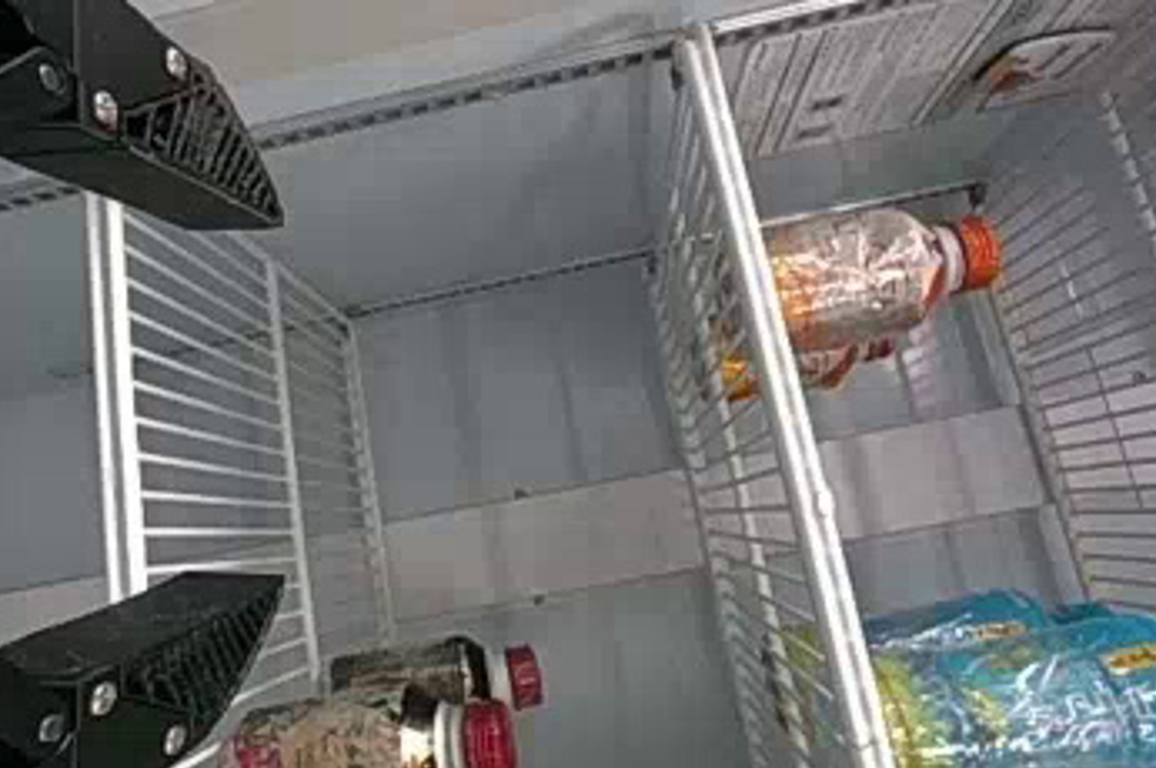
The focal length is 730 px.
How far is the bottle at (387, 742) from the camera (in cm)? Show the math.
Physical size ≈ 13.2 cm
Opposite edges: (228, 742), (512, 742)
Size in pixels = 512 − 228 = 284 px
Depth = focal length × physical size / size in pixels = 730 × 13.2 / 284 = 33.9 cm
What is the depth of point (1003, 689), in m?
0.31
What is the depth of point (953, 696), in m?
0.31
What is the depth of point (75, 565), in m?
0.70
